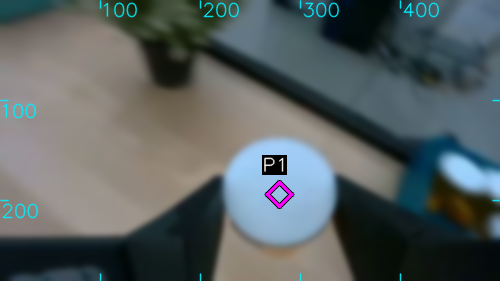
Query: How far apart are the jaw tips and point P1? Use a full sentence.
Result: Measured at the fingertips, my distance to point P1 is 14 millimeters.
